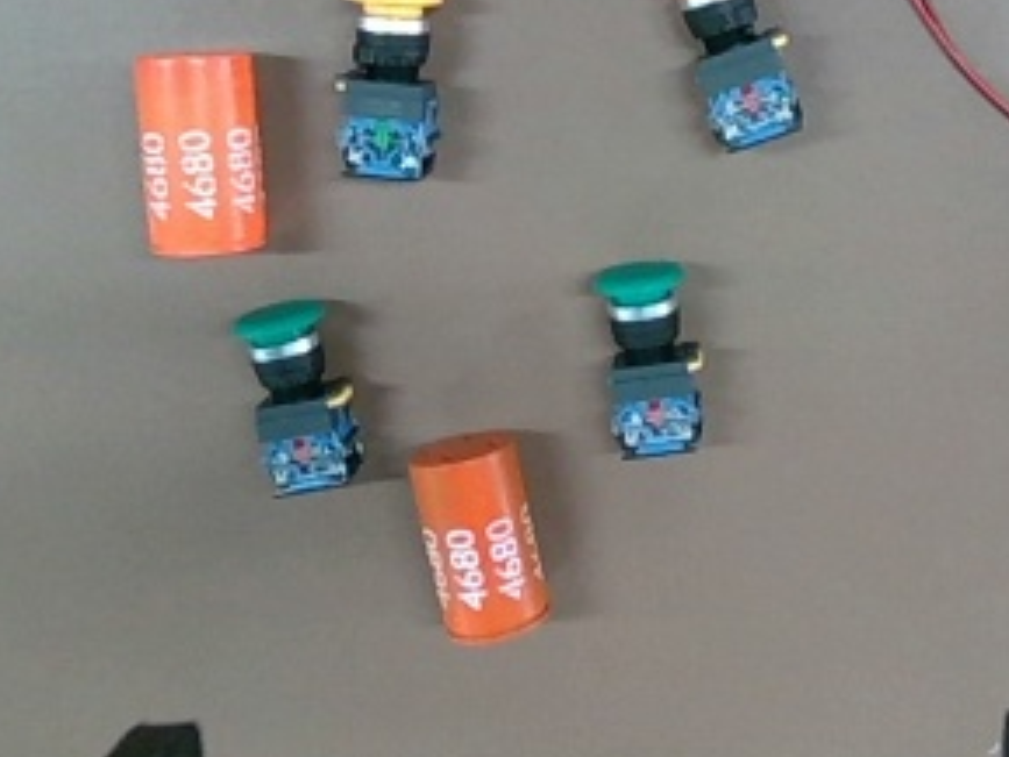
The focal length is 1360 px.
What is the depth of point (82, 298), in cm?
58.7
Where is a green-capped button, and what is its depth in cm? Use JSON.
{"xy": [637, 284], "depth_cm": 55.2}
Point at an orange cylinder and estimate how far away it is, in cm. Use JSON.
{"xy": [204, 190], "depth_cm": 54.0}
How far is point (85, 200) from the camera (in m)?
0.581
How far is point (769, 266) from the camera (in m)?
0.579
